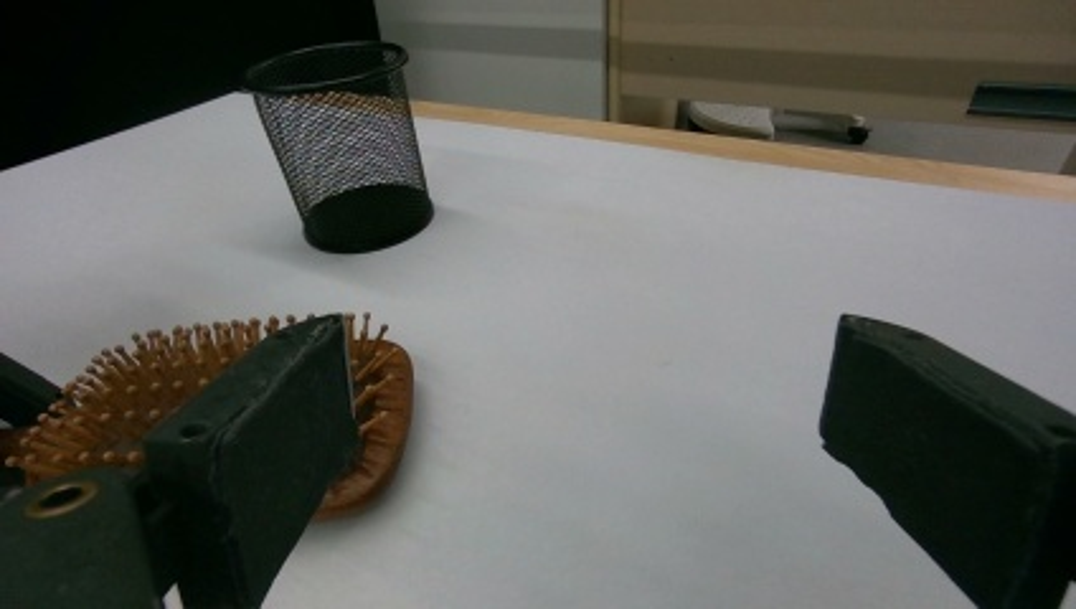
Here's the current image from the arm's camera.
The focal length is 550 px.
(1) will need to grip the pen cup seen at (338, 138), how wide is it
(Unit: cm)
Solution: 7.6 centimeters.
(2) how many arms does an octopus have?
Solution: eight arms
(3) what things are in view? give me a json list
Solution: ["mesh cup", "hairbrush", "gripper fingers", "table"]
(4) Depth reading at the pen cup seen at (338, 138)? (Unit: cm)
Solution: 28.7 centimeters.
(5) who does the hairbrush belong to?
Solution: can't tell from the photo
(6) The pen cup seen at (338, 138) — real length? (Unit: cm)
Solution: 12.6 centimeters.
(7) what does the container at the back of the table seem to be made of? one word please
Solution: metal
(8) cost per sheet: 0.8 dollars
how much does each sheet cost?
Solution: 0.8 dollars
